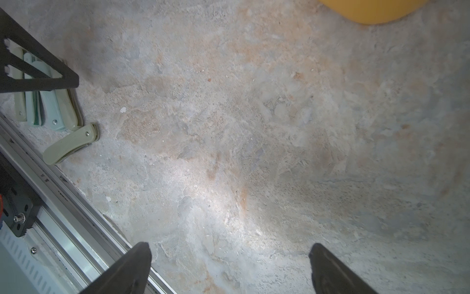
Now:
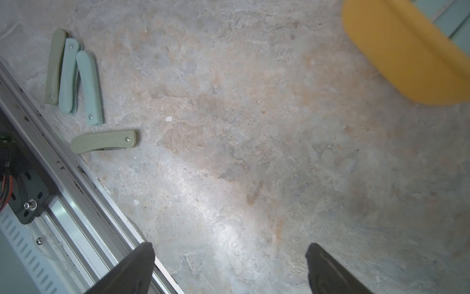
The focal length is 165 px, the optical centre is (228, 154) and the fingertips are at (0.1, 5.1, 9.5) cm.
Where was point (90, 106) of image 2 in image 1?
[52, 112]
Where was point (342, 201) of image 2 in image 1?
[304, 156]
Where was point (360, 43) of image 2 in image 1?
out of view
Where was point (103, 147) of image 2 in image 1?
[70, 149]
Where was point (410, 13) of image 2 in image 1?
out of view
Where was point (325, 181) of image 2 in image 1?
[282, 139]
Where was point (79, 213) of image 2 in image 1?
[63, 219]
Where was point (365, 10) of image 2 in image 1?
out of view
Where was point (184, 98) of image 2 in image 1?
[133, 85]
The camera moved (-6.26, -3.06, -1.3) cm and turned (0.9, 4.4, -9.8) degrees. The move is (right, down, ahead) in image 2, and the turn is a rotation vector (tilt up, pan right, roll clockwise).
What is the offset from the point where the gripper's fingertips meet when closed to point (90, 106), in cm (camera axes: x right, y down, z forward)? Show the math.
Match in image 1: (52, 112)
Lens distortion: small
Corrected for the turn = (52, 112) rotated by (-0.9, -4.4, 9.8) degrees = (34, 78)
Disparity in x = 34 - 90 = -56 px
Pixels from centre = 34 - 228 = -194 px
Depth = (focal length * move right - pixels from centre * move ahead) / disparity = (165 * (-6.26) - (-194) * (-1.3)) / (-56) = (-1032.9 - 252.2) / (-56) = -1285.1 / (-56) = 22.9 cm
Right of the camera ≈ -19.2 cm
Down from the camera ≈ -6.3 cm
Offset = (right, down, depth) - fingertips = (-19.2, -6.3, 22.9) - (0.1, 5.1, 9.5) = (-19.3, -11.4, 13.4) cm
Between the fingers? no
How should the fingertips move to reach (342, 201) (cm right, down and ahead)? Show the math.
Match in image 1: (304, 156)
Lens distortion: small
Corrected for the turn = (304, 156) rotated by (-0.9, -4.4, 9.8) degrees = (288, 170)
Disparity in x = 288 - 342 = -54 px
Pixels from centre = 288 - 228 = 60 px
Depth = (focal length * move right - pixels from centre * move ahead) / disparity = (165 * (-6.26) - 60 * (-1.3)) / (-54) = (-1032.9 - (-78)) / (-54) = -954.9 / (-54) = 17.7 cm
Right of the camera ≈ 12.4 cm
Down from the camera ≈ 4.6 cm
Offset = (right, down, depth) - fingertips = (12.4, 4.6, 17.7) - (0.1, 5.1, 9.5) = (12.3, -0.5, 8.2) cm
Between the fingers? no
